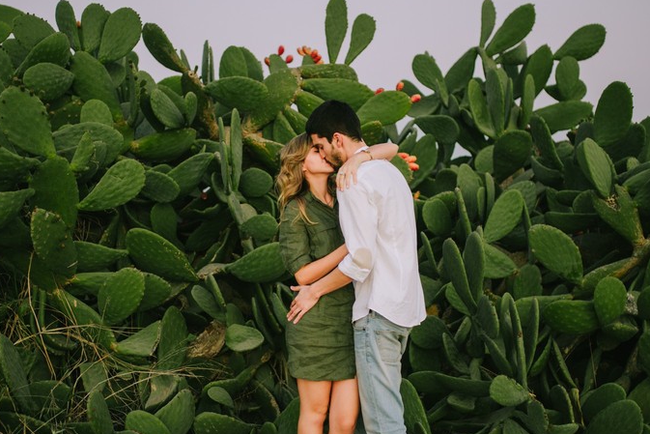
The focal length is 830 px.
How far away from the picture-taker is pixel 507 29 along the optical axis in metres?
3.89

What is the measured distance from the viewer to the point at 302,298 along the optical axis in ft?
8.45

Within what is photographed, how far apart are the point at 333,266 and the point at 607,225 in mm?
1267

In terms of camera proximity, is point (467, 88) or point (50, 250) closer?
point (50, 250)

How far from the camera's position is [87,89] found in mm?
3233

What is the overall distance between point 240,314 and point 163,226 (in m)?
0.44

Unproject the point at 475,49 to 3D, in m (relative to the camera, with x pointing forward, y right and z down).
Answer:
(3.97, 0.71, -0.79)

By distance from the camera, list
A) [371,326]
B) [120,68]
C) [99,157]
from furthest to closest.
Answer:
1. [120,68]
2. [99,157]
3. [371,326]

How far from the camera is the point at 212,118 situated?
3354 millimetres

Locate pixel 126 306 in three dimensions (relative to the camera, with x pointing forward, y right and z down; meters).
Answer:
(2.83, -0.68, 0.31)

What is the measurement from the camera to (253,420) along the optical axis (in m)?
3.12

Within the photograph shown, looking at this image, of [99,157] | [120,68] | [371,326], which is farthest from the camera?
[120,68]

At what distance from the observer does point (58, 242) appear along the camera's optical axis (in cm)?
276

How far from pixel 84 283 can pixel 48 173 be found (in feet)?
1.34

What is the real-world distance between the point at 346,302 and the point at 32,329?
44.0 inches

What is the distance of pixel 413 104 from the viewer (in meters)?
4.07

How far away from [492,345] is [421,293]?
1.34 feet

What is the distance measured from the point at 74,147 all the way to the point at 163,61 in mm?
586

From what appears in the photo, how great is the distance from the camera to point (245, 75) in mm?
3516

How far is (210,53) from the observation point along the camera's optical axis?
135 inches

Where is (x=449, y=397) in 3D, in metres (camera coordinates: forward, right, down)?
(2.89, 0.43, 0.63)

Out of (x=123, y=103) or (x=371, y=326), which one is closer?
(x=371, y=326)

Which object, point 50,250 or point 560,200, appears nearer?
point 50,250
